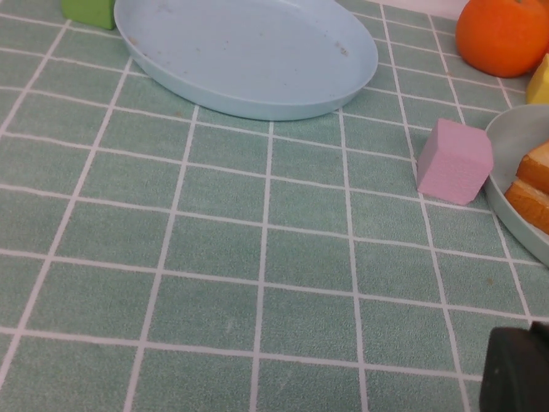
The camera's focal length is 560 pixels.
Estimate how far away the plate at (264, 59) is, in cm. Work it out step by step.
Actual size ~ 18.8 cm
Edges: (135, 60), (377, 60)
Size in the image = 377 - 135 = 242 px
Distance = focal length * actual size / size in the image = 560 * 18.8 / 242 = 43.5 cm
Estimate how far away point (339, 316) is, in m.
0.28
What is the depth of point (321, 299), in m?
0.29
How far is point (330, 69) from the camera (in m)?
0.44
